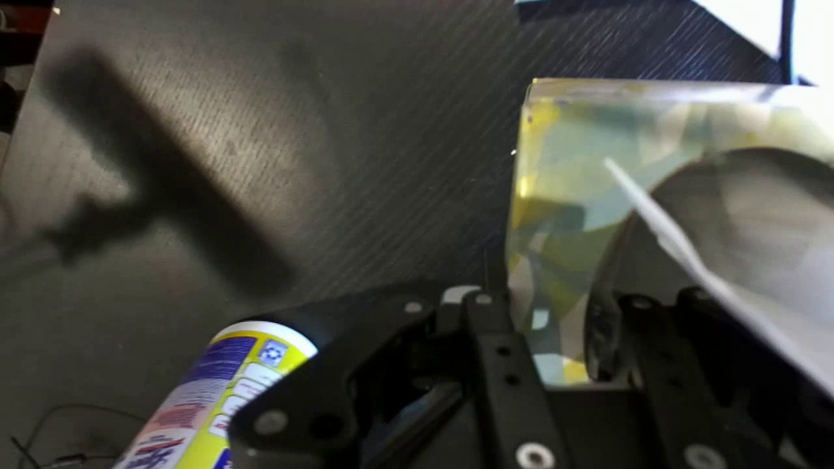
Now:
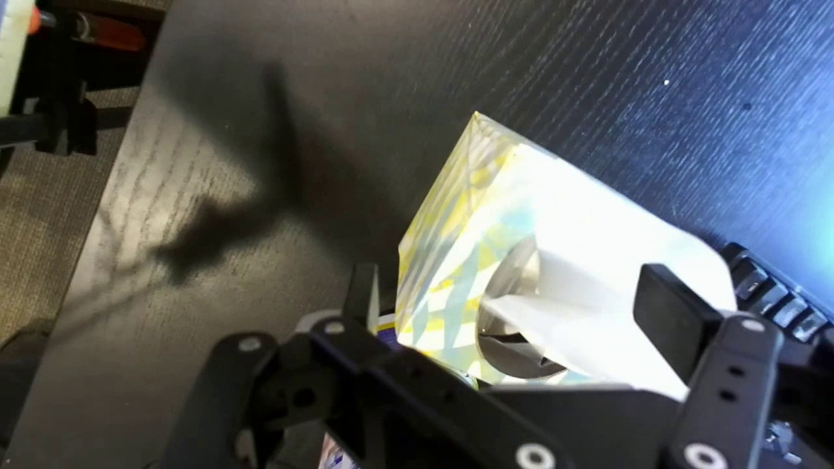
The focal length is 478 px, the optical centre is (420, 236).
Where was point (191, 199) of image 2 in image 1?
[73, 195]
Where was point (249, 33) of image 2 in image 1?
[118, 55]
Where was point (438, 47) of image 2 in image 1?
[292, 91]
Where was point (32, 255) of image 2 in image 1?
hidden
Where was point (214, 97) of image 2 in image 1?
[90, 108]
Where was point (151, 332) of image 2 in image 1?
[46, 301]
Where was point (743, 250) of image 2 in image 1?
hidden
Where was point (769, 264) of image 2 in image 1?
hidden
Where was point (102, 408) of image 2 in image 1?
[9, 356]
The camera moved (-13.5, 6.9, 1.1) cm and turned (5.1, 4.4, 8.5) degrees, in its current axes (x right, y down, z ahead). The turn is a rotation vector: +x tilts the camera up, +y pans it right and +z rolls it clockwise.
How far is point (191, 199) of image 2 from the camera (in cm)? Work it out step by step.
Match in image 1: (73, 195)
Lens distortion: small
With the camera's turn undone = (73, 195) rotated by (-5.1, -4.4, -8.5) degrees = (14, 294)
Shift in x = 14 - 191 = -177 px
Pixels from centre = 14 - 420 = -406 px
Depth = (focal length * move right - pixels from centre * move ahead) / shift = (478 * (-13.5) - (-406) * 1.1) / (-177) = (-6453 - (-446.6)) / (-177) = -6006.4 / (-177) = 33.9 cm
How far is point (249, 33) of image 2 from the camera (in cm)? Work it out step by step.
Match in image 1: (118, 55)
Lens distortion: small
With the camera's turn undone = (118, 55) rotated by (-5.1, -4.4, -8.5) degrees = (51, 144)
Shift in x = 51 - 249 = -198 px
Pixels from centre = 51 - 420 = -369 px
Depth = (focal length * move right - pixels from centre * move ahead) / shift = (478 * (-13.5) - (-369) * 1.1) / (-198) = (-6453 - (-405.9)) / (-198) = -6047.1 / (-198) = 30.5 cm
